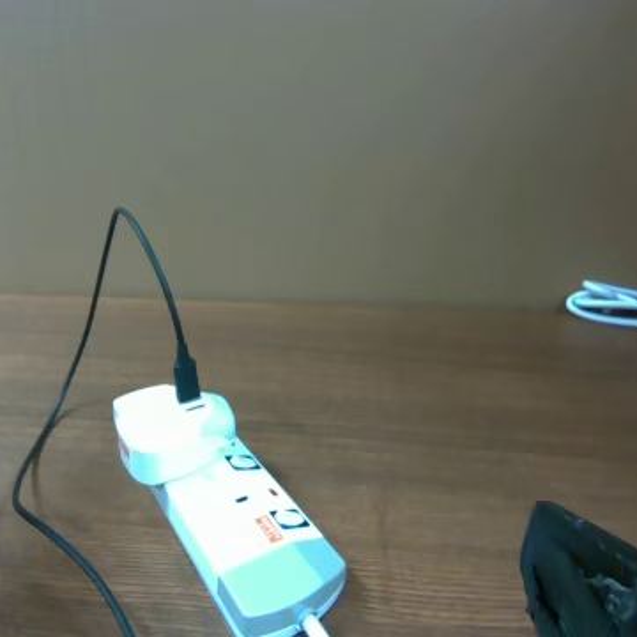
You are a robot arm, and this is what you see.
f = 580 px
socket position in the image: [245, 529]
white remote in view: NO
